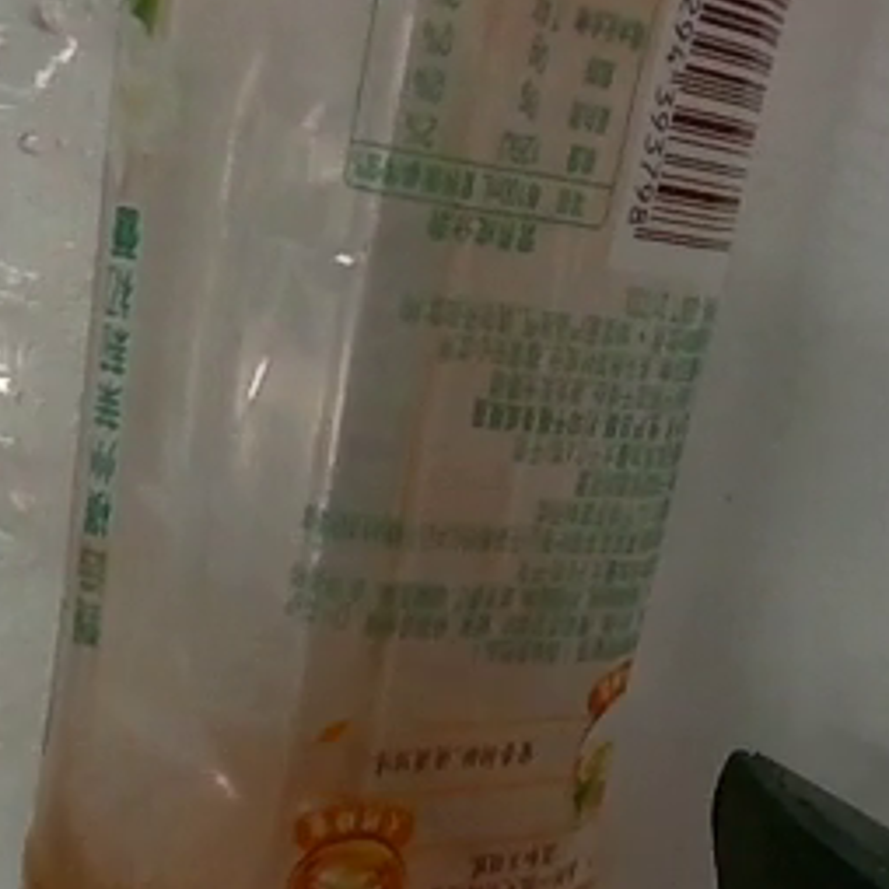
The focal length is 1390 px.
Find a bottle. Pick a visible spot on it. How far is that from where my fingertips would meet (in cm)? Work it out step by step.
Where the fingertips would meet: at (325, 791), depth ≈ 14.9 cm
Bottle: at (456, 8), depth ≈ 10.3 cm
Forward = object depth - fingertip depth = 10.3 - 14.9 = -4.6 cm
Right of the fingertips ≈ 1.1 cm
Down from the fingertips ≈ -6.4 cm
Straight-line distance = √(forward² + right² + down²) = √((-4.6)² + 1.1² + (-6.4)²) = 8.0 cm
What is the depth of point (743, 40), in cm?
11.3
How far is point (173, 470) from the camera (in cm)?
12.2
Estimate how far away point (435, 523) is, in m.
0.118
